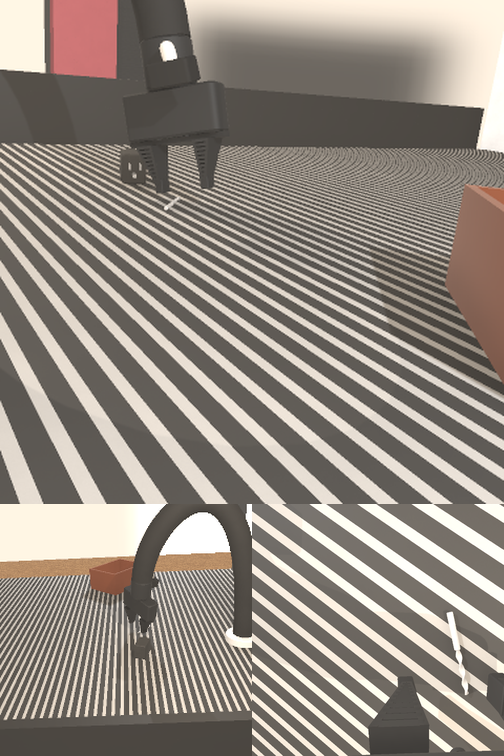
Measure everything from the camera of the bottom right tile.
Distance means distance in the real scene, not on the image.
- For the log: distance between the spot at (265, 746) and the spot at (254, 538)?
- 19.3 cm.
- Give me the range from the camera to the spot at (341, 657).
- 14.3 cm.
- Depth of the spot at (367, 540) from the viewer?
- 12.3 cm.
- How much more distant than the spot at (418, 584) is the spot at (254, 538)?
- 3.2 cm.
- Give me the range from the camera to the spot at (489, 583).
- 10.4 cm.
